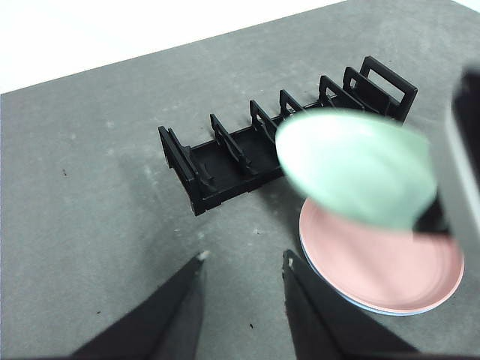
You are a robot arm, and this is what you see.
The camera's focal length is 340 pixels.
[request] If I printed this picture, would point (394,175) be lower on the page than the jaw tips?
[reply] no
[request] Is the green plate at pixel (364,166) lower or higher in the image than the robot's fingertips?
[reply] higher
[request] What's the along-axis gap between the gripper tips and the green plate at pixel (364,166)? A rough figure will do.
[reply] 0.24 metres
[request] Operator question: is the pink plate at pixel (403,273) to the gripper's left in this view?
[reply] no
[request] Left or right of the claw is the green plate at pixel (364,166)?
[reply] right
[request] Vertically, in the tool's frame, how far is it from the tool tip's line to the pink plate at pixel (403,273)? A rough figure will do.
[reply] 0.19 metres down
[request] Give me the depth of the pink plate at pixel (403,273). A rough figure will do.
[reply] 0.43 metres
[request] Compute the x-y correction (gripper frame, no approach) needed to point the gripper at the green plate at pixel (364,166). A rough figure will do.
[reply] 0.13 metres right, then 0.04 metres down
